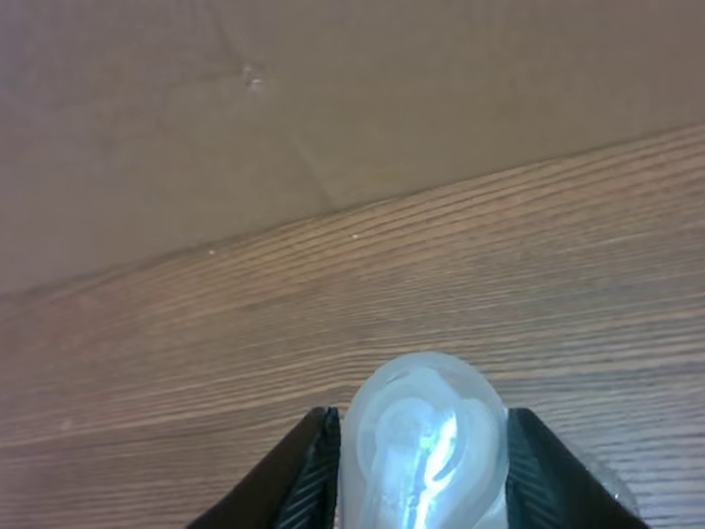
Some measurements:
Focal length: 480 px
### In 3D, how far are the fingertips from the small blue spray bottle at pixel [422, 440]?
Estimated at 3 mm.

